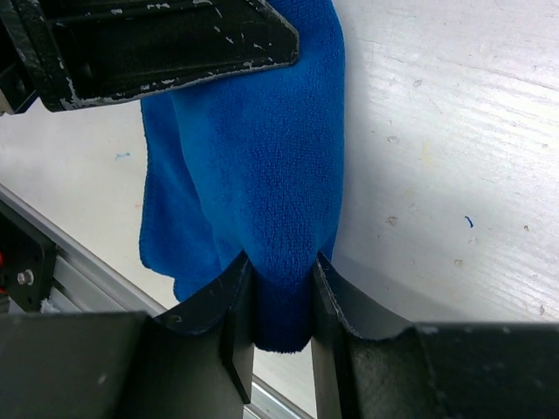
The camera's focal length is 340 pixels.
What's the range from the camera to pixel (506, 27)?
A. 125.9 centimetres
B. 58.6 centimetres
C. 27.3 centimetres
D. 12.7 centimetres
D. 12.7 centimetres
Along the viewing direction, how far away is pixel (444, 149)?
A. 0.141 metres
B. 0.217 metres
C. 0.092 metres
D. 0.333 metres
A. 0.141 metres
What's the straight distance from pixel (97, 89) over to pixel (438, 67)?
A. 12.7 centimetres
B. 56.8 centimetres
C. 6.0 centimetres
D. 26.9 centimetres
A. 12.7 centimetres
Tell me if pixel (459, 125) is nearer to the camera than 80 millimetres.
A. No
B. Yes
A. No
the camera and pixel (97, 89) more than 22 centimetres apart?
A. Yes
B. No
B. No
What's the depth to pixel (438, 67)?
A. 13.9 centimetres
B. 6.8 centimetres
A. 13.9 centimetres
